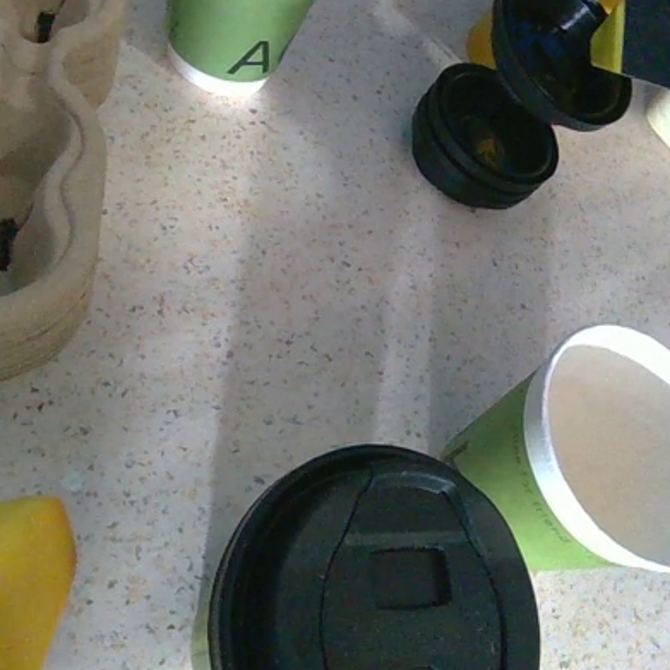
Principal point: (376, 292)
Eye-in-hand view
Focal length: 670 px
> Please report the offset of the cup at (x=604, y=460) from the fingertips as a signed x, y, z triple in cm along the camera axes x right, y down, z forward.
(7.8, 2.4, 13.9)
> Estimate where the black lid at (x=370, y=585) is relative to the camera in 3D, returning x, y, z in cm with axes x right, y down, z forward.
(-0.1, 7.0, 15.9)
